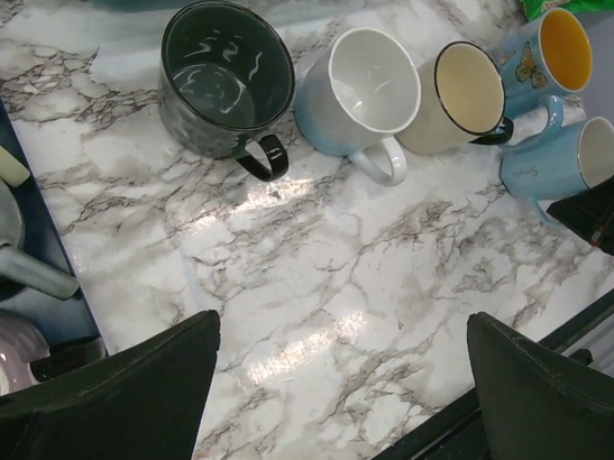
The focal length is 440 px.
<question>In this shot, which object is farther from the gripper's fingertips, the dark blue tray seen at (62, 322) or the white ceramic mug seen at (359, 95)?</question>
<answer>the white ceramic mug</answer>
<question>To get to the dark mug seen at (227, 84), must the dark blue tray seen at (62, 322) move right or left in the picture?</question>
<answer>right</answer>
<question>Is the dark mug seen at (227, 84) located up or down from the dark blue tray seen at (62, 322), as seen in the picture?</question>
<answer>up</answer>
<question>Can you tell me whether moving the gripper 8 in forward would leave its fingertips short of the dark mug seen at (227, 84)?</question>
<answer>yes</answer>
